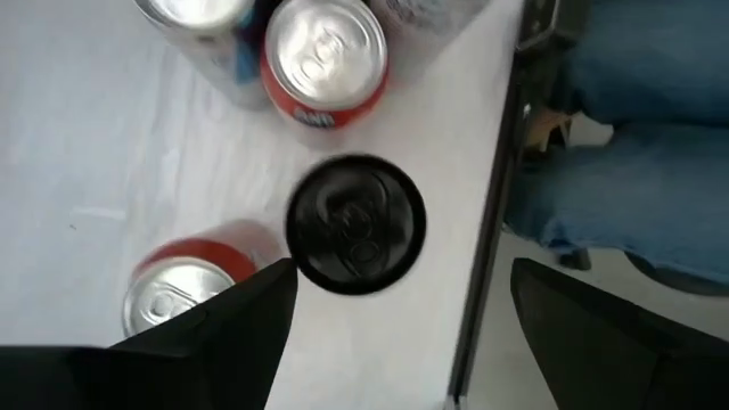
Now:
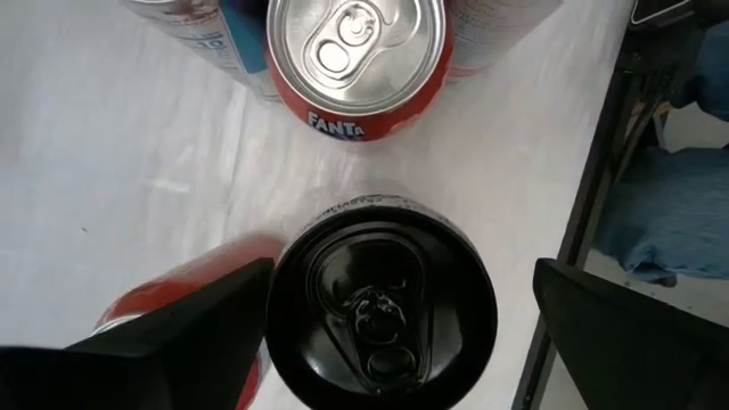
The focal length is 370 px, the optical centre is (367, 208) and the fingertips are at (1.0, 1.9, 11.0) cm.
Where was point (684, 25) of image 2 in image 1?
[547, 50]
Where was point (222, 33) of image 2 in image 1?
[228, 53]
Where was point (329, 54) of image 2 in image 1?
[309, 66]
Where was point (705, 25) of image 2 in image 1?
[560, 50]
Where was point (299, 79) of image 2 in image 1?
[287, 82]
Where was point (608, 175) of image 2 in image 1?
[512, 162]
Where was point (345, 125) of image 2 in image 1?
[321, 116]
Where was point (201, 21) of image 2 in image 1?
[216, 45]
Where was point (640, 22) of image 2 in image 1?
[521, 47]
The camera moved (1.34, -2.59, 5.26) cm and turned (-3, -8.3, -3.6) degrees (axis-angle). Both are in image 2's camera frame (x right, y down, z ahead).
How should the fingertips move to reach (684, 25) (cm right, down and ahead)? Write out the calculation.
Match in image 1: (547, 50)
Lens distortion: small
With the camera's turn undone = (547, 50) rotated by (3, 8.3, 3.6) degrees = (636, 26)
Shift in x = 636 - 684 = -48 px
Pixels from centre = 636 - 367 = 269 px
Depth = (focal length * move right - pixels from centre * move ahead) / shift = (370 * 1.34 - 269 * 5.26) / (-48) = (495.8 - 1414.94) / (-48) = -919.14 / (-48) = 19.1 cm
Right of the camera ≈ 16.5 cm
Down from the camera ≈ -9.6 cm
From the fingertips = (right, down, depth) - fingertips = (16.5, -9.6, 19.1) - (1.0, 1.9, 11.0) = (15.5, -11.5, 8.1) cm
Would the fingertips close on that exact spot? no
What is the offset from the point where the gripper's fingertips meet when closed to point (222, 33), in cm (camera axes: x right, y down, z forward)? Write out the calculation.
Match in image 1: (228, 53)
Lens distortion: small
With the camera's turn undone = (228, 53) rotated by (3, 8.3, 3.6) degrees = (294, 30)
Shift in x = 294 - 222 = 72 px
Pixels from centre = 294 - 367 = -73 px
Depth = (focal length * move right - pixels from centre * move ahead) / shift = (370 * 1.34 - (-73) * 5.26) / 72 = (495.8 - (-383.98)) / 72 = 879.78 / 72 = 12.2 cm
Right of the camera = (x - centre x) * depth / focal length = (222 - 367) * 12.2 / 370 = -4.8 cm
Down from the camera = (y - centre y) * depth / focal length = (33 - 208) * 12.2 / 370 = -5.8 cm
From the fingertips = (right, down, depth) - fingertips = (-4.8, -5.8, 12.2) - (1.0, 1.9, 11.0) = (-5.8, -7.7, 1.2) cm
Would the fingertips close on that exact spot? no
